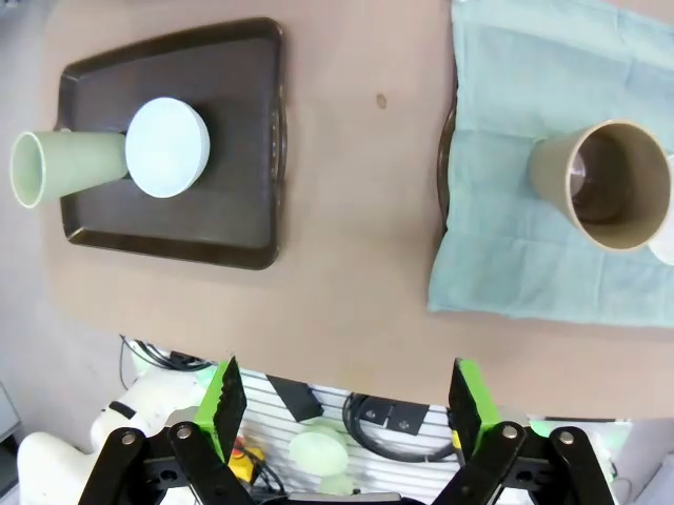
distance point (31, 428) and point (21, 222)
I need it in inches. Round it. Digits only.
99
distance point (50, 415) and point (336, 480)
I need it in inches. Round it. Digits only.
127
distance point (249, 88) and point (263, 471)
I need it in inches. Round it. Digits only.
30
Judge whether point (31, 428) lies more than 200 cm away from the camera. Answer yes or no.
yes
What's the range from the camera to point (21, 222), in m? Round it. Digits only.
1.84
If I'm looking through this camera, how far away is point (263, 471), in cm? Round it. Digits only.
75
